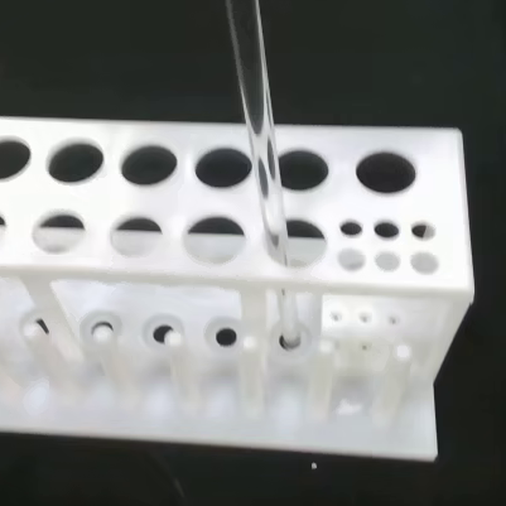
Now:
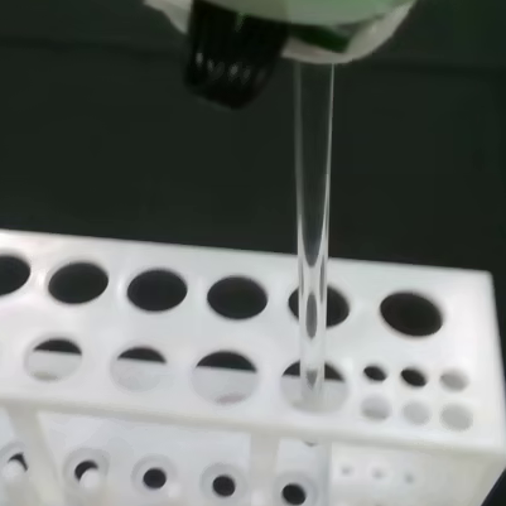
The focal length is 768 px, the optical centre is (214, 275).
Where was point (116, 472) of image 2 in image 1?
[129, 331]
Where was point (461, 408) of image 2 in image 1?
[429, 254]
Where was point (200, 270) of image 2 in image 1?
[187, 144]
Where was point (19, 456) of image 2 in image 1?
[40, 321]
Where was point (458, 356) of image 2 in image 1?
[427, 208]
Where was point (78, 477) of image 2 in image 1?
[92, 334]
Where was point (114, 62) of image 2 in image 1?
out of view
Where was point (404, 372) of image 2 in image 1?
[377, 226]
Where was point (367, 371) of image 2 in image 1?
[344, 227]
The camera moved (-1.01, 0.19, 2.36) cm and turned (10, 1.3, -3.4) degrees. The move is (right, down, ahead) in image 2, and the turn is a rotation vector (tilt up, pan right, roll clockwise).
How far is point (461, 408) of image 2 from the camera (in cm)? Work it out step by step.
Match in image 1: (429, 254)
Lens distortion: small
Without the rotation = (429, 254) rotated by (-10, -1.3, 3.4) degrees = (410, 401)
Disparity in x = 410 - 461 = -51 px
Pixels from centre = 410 - 214 = 196 px
Depth = (focal length · move right - pixels from centre · move ahead) / disparity = (768 · (-1.01) - 196 · 2.36) / (-51) = (-775.68 - 462.56) / (-51) = -1238.24 / (-51) = 24.3 cm
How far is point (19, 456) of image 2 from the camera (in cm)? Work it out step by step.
Match in image 1: (40, 321)
Lens distortion: small
Without the rotation = (40, 321) rotated by (-10, -1.3, 3.4) degrees = (10, 448)
Disparity in x = 10 - 19 = -9 px, too small to triangulate
Depth ≈ 32.5 cm
